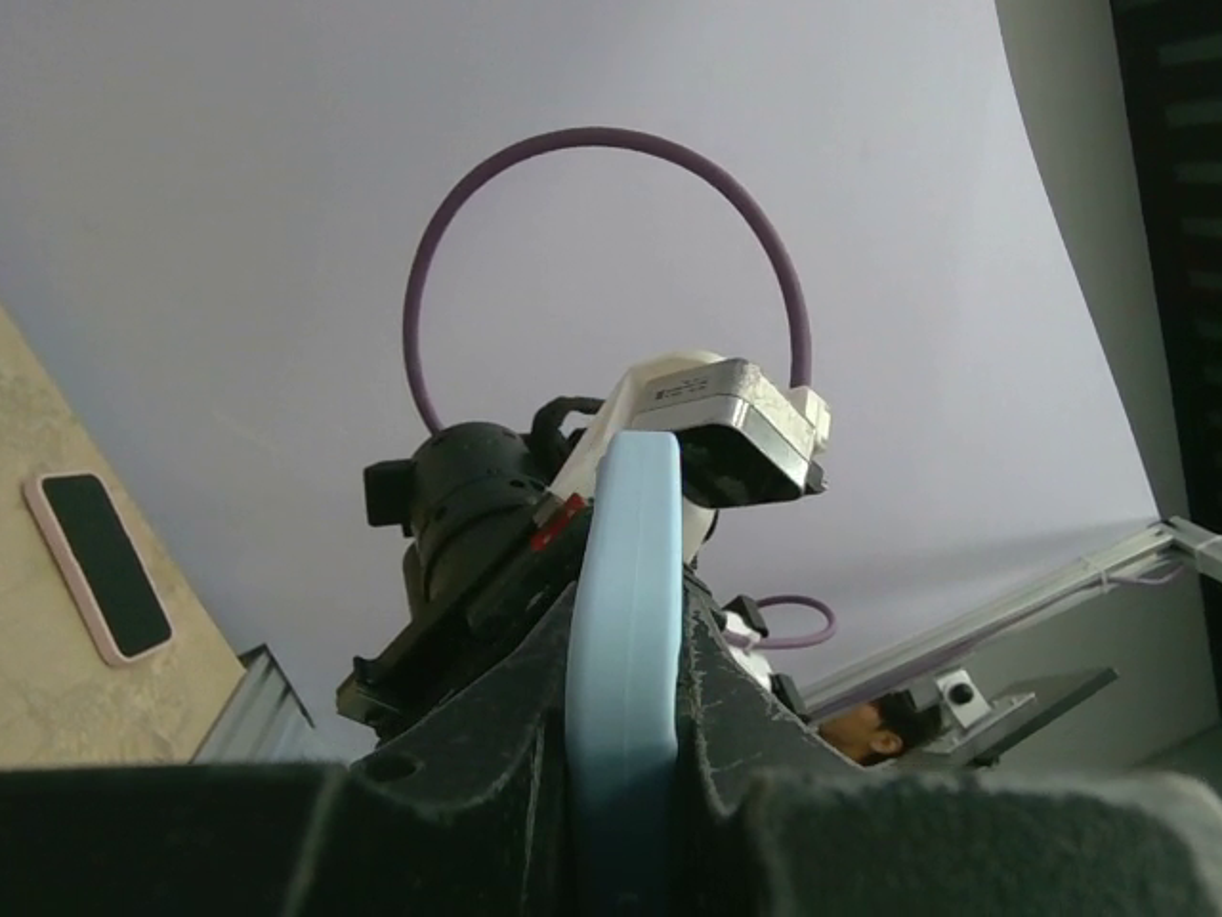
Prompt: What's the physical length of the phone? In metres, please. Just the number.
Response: 0.149

